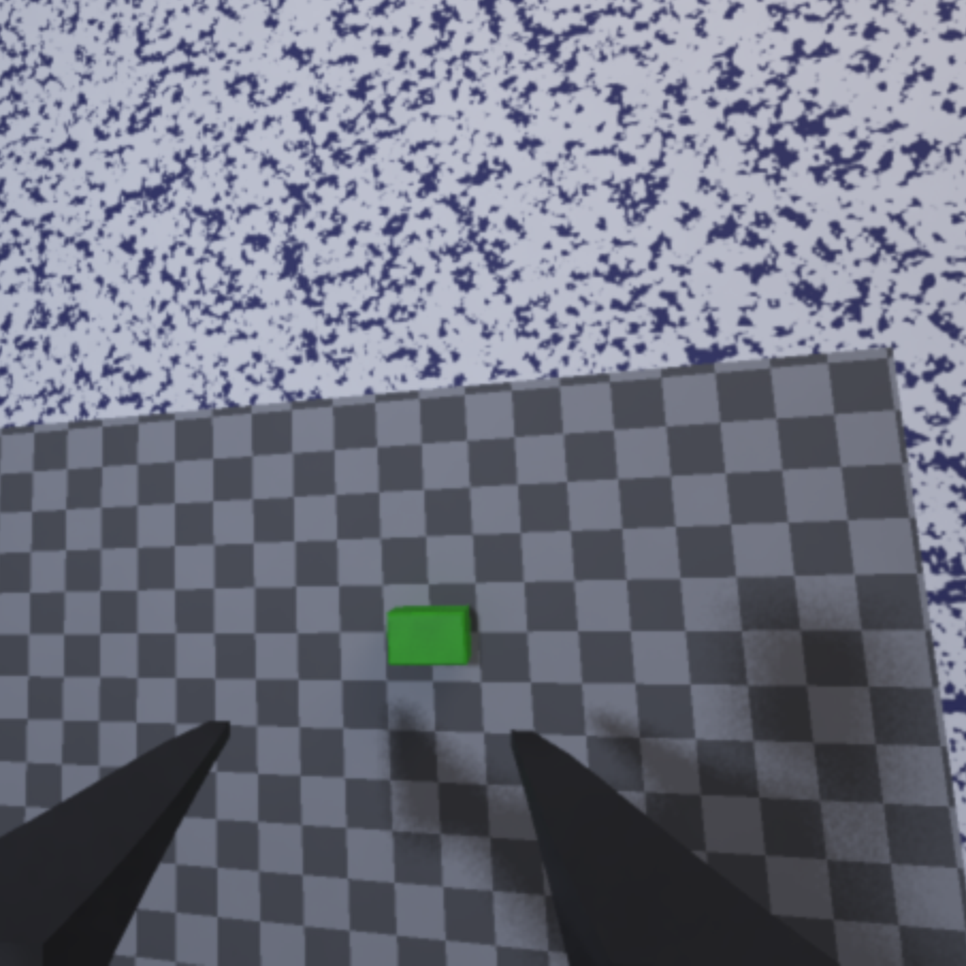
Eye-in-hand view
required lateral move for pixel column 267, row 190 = Left.
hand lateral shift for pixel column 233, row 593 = 3 inches left.
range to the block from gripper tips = 4 inches.
